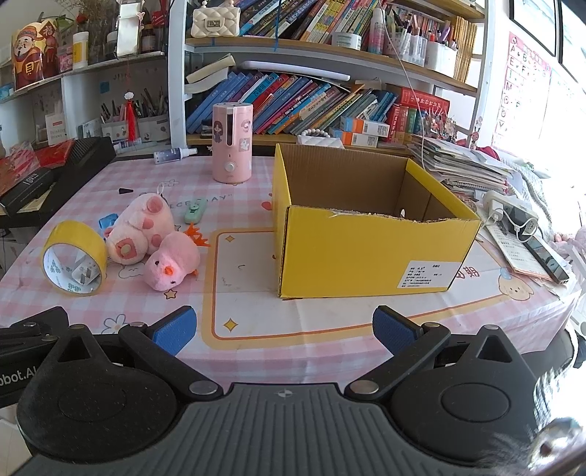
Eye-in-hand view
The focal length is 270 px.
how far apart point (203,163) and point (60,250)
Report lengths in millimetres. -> approx 416 millimetres
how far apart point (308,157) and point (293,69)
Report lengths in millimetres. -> approx 409 millimetres
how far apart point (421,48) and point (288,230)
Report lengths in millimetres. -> approx 746 millimetres
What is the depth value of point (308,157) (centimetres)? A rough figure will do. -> Maybe 43 centimetres.
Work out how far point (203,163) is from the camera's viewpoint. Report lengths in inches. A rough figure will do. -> Estimated at 26 inches.
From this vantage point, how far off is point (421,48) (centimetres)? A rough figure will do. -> About 56 centimetres from the camera.
